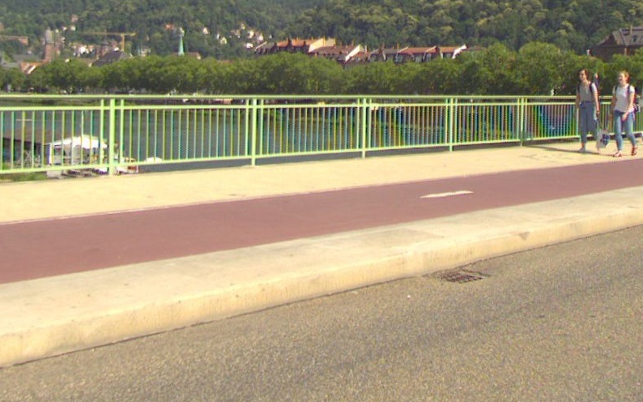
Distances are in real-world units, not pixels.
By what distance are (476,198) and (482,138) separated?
22.8ft

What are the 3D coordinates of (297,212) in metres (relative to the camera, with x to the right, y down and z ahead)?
(-0.25, 0.11, 8.24)

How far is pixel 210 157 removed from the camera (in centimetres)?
1167

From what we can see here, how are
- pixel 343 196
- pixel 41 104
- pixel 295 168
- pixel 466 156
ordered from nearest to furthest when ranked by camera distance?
pixel 343 196, pixel 41 104, pixel 295 168, pixel 466 156

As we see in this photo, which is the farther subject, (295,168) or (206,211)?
(295,168)

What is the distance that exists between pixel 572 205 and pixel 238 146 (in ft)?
16.1

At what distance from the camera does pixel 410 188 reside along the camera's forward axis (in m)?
10.3

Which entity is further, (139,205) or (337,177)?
(337,177)

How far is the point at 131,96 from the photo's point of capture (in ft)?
35.0

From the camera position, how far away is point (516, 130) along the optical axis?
17116 millimetres

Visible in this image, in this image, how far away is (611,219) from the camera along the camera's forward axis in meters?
9.07

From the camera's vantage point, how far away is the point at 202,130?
37.5 ft

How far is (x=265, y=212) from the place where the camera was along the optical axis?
26.8 feet

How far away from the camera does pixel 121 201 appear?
8.60 metres

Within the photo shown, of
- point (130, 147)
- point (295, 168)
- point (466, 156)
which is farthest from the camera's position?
point (466, 156)

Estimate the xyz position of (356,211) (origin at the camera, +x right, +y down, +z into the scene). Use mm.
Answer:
(353, 95, 8389)

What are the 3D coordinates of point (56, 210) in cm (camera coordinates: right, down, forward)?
(-265, 9, 795)

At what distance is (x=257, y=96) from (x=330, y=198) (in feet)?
11.3

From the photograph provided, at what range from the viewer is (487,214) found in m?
8.60

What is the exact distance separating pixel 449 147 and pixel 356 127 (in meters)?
2.59

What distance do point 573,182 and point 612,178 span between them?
3.61 ft

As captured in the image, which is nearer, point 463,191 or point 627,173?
point 463,191

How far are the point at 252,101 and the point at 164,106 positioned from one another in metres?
1.55
